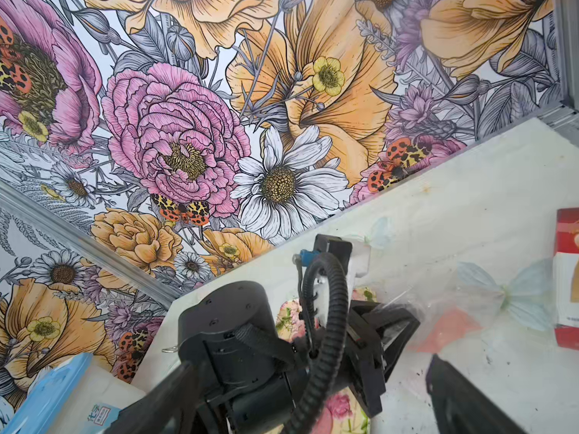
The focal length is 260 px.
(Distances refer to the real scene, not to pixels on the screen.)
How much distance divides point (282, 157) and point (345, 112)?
6.60 inches

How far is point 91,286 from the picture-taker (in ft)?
2.79

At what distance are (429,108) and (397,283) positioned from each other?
32.6 centimetres

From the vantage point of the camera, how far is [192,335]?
18.9 centimetres

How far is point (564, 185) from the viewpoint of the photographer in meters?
0.32

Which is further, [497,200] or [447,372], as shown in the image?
[497,200]

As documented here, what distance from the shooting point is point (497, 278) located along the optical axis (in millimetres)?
299

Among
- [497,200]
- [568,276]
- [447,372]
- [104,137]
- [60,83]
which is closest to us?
[447,372]

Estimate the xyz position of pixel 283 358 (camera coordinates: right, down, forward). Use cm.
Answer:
(-0.3, 10.6, 20.6)

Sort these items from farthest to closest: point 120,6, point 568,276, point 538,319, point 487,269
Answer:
point 120,6 > point 487,269 > point 538,319 > point 568,276

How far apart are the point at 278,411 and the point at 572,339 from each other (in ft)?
0.89

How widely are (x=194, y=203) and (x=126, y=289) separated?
16.98 inches

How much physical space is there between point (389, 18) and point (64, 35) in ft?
1.92

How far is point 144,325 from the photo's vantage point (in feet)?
2.99

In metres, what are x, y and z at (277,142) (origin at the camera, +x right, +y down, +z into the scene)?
(-0.024, -0.151, 0.582)

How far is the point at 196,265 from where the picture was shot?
88.8 cm

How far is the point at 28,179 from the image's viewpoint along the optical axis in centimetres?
76.2

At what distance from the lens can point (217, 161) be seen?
637mm

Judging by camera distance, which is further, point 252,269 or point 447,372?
point 252,269

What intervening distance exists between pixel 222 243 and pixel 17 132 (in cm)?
52.1

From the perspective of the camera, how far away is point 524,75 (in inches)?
16.81

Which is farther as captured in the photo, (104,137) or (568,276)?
(104,137)

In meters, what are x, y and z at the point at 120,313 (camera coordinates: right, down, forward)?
(-0.536, 0.289, 0.877)
